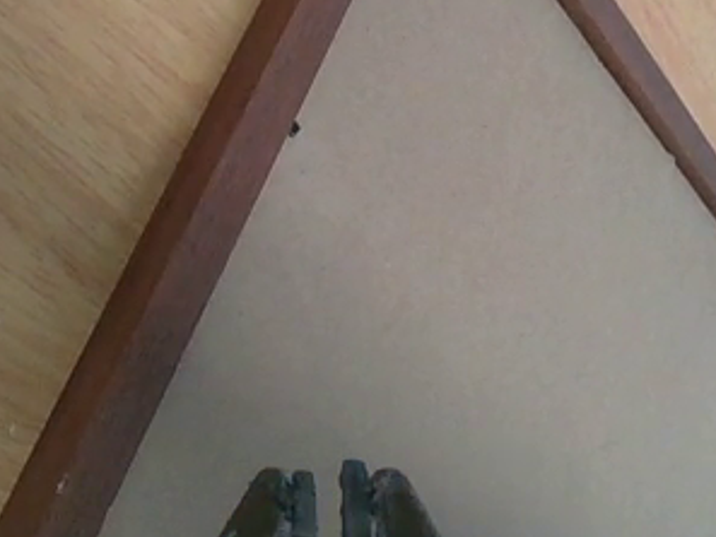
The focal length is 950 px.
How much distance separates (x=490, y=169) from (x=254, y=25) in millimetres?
104

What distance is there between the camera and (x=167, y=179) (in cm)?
22.5

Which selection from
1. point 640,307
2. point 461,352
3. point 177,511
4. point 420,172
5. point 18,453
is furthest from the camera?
point 640,307

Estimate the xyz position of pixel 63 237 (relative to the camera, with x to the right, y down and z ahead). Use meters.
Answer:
(-0.065, -0.007, 0.207)

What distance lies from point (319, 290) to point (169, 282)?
54 mm

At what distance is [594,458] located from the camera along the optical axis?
14.67 inches

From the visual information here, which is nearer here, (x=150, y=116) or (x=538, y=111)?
(x=150, y=116)

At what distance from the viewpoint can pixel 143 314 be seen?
210mm

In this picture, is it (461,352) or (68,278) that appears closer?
(68,278)

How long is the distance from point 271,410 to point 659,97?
214mm

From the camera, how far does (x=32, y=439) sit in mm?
208

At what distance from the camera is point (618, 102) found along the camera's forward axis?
1.179ft

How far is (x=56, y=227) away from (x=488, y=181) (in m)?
0.150

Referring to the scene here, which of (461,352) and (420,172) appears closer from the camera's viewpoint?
(420,172)

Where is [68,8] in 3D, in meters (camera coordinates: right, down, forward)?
(-0.063, -0.057, 0.200)

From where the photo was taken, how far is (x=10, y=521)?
20.2 cm

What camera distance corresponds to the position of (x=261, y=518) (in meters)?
0.083

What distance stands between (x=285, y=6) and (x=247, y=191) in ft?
0.159

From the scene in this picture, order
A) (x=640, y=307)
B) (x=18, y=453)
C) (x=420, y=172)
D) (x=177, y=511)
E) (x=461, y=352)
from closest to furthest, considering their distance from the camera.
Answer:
1. (x=18, y=453)
2. (x=177, y=511)
3. (x=420, y=172)
4. (x=461, y=352)
5. (x=640, y=307)

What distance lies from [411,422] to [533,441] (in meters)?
0.069

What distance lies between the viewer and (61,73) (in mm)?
201

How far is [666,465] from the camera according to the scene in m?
0.418

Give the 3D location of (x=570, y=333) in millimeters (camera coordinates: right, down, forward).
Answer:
(77, 23, 351)
